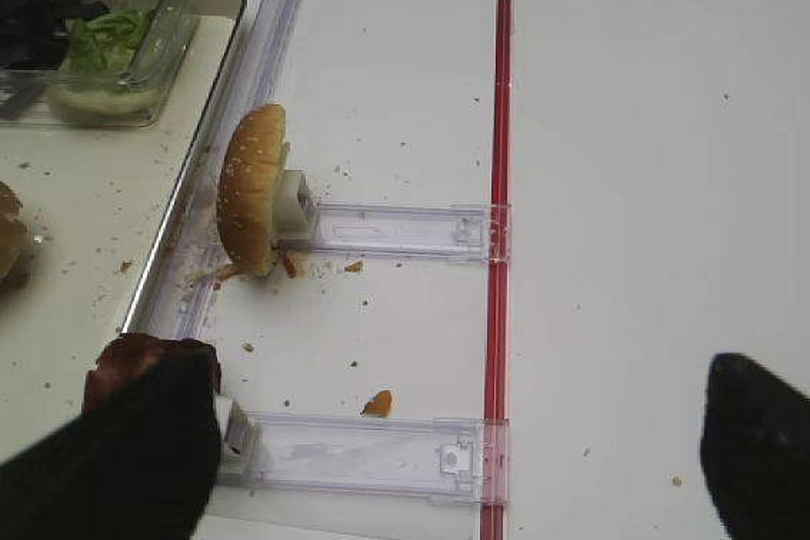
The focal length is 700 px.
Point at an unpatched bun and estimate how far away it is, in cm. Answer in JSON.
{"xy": [255, 155], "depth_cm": 34.3}
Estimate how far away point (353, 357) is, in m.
0.36
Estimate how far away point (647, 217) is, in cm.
42.0
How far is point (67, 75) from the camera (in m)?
0.44
